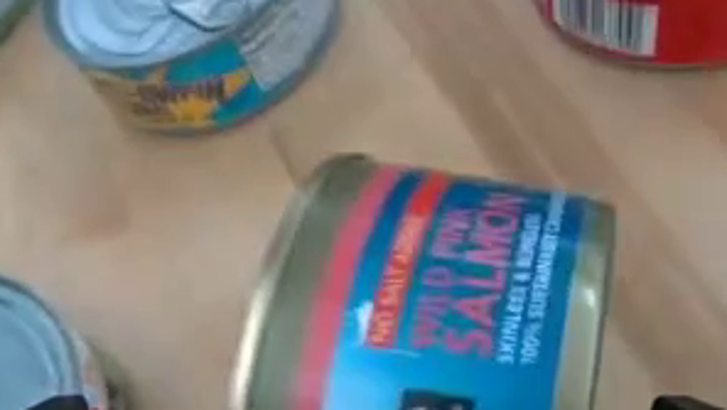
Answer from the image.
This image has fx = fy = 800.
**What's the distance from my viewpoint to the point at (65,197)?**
The point at (65,197) sits about 242 mm away.

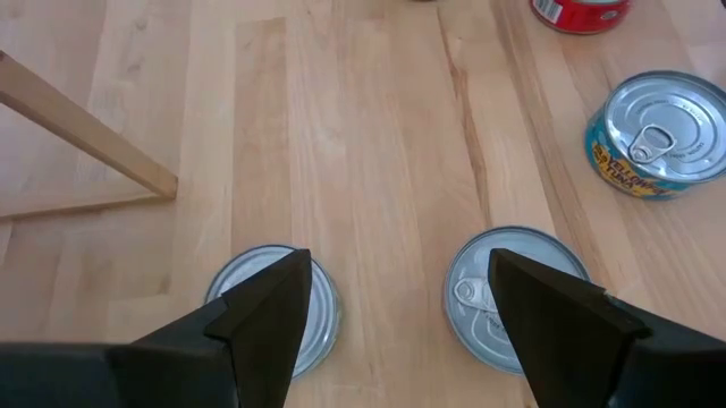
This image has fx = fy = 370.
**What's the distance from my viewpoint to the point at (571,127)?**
The point at (571,127) sits about 281 mm away.

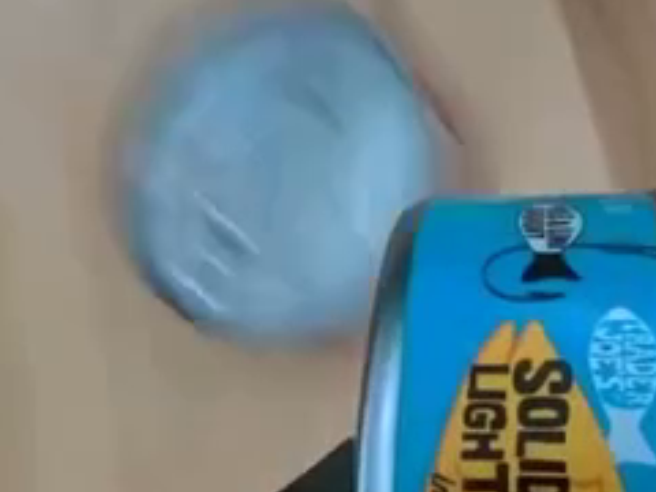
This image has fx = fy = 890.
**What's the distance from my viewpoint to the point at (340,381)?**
The point at (340,381) sits about 237 mm away.

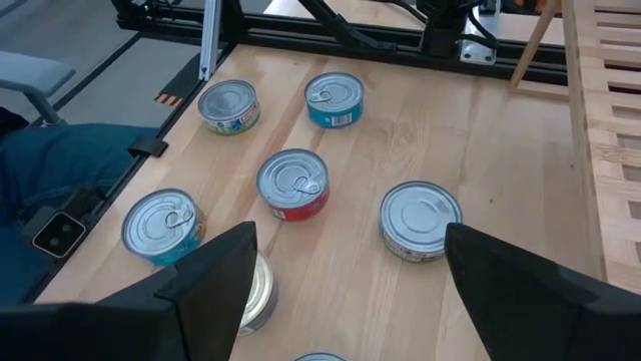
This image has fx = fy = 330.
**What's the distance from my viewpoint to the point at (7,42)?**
The point at (7,42) sits about 2408 mm away.

